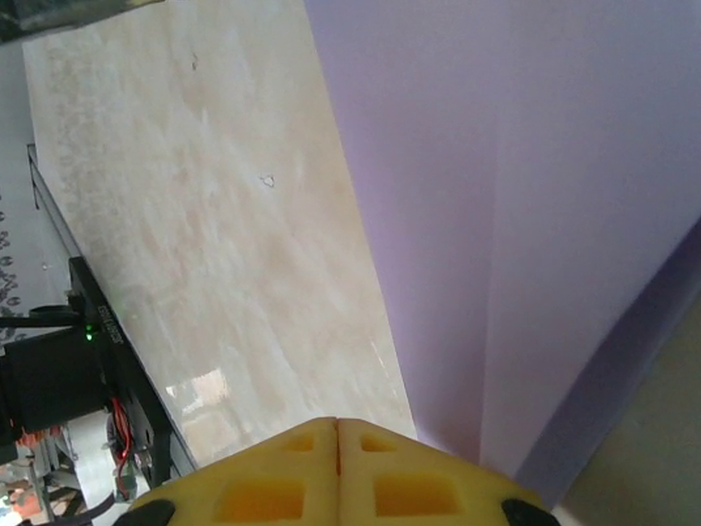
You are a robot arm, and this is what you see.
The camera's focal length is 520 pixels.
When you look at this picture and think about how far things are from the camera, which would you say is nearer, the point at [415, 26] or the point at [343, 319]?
The point at [415, 26]
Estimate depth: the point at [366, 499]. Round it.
7 centimeters
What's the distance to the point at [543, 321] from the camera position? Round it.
9 centimeters
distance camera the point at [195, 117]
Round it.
18 centimeters
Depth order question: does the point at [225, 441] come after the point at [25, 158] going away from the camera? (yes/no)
No
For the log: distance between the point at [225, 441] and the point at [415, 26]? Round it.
19 centimeters
